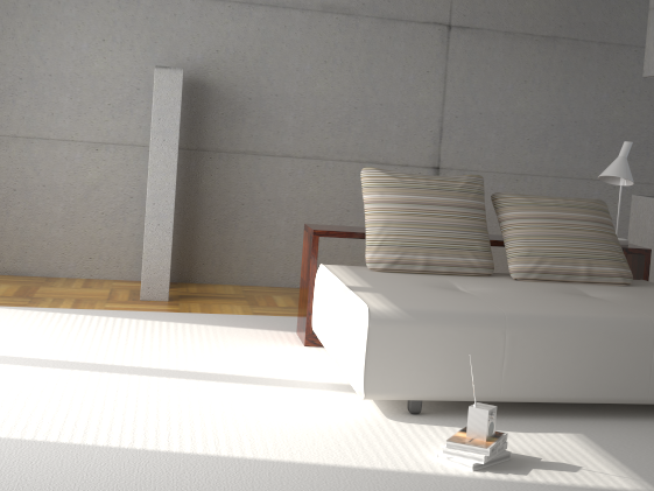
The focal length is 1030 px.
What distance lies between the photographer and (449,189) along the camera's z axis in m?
6.28

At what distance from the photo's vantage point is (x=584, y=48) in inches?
350

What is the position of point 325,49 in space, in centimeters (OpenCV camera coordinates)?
(-1, -163, 855)

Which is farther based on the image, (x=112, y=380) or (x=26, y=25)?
(x=26, y=25)

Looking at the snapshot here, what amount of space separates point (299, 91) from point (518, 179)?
206 cm

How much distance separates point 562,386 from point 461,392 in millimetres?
510

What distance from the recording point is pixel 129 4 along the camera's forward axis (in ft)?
27.2

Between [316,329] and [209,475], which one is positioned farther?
[316,329]

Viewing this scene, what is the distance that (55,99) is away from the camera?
8282mm

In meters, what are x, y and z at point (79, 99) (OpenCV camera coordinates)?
(-1.94, -1.15, 8.31)

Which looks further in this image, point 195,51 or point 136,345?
point 195,51

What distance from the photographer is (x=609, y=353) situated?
4945mm

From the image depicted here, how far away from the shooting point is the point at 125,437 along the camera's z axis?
432cm

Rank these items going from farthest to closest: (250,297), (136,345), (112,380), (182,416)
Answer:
(250,297)
(136,345)
(112,380)
(182,416)

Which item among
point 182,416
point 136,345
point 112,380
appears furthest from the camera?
point 136,345

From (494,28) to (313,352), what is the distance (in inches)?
153

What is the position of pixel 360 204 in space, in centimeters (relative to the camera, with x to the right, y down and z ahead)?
(29, -35, 875)

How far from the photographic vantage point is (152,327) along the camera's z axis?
21.9ft

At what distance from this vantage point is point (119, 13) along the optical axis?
8276mm

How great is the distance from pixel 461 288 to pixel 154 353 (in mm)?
1750

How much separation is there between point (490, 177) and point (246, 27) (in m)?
2.43

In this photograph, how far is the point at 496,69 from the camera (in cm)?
879

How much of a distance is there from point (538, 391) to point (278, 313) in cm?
290
